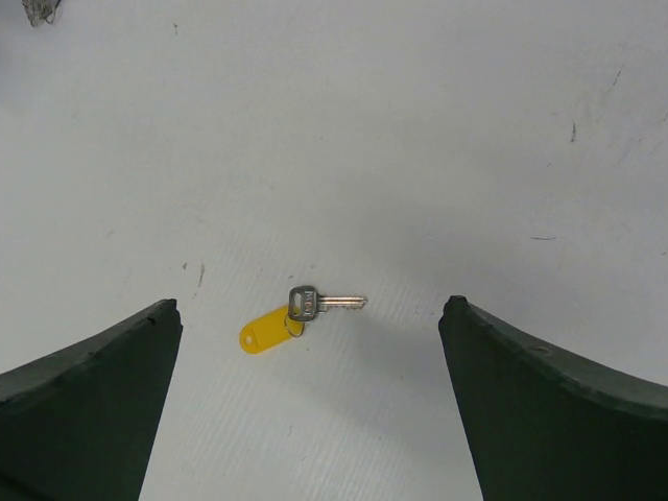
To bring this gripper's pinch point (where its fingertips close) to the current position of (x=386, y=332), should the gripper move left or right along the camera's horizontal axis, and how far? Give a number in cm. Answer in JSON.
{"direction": "right", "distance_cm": 4.2}

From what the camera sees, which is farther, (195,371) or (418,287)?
(195,371)

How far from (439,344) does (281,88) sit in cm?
21.9

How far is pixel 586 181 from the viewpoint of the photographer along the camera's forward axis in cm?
27.7

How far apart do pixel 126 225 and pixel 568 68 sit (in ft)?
1.10

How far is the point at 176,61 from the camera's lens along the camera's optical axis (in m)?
0.37

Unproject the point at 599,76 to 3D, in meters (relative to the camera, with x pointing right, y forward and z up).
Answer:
(0.164, 0.285, 0.107)

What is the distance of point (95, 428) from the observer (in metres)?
0.09

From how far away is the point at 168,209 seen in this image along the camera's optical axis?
13.77 inches

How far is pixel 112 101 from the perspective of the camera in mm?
385

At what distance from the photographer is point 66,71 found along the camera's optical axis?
0.41m

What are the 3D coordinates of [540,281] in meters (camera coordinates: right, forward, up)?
(0.123, 0.273, -0.019)

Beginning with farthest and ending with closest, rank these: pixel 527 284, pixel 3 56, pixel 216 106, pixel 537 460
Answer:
pixel 3 56, pixel 216 106, pixel 527 284, pixel 537 460

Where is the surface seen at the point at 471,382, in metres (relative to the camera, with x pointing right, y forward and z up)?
(0.037, 0.122, -0.036)

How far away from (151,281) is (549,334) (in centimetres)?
27.8

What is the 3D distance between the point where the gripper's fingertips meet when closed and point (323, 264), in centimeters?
16.1

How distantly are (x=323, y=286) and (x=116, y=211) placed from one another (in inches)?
7.46

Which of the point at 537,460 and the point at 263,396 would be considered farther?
the point at 263,396

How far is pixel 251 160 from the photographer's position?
1.109 feet

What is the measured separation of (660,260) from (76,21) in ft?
1.66

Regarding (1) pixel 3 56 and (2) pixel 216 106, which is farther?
(1) pixel 3 56

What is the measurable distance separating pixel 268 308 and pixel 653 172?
9.88 inches

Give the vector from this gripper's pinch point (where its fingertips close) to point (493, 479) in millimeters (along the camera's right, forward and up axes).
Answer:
(46, -40, -36)

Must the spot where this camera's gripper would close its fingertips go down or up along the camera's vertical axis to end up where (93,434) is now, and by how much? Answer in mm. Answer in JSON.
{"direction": "down", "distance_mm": 18}

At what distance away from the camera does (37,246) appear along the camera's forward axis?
0.38 metres

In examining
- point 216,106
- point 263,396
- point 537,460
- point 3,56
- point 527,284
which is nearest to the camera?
point 537,460

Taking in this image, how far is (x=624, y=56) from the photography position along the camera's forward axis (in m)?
0.28
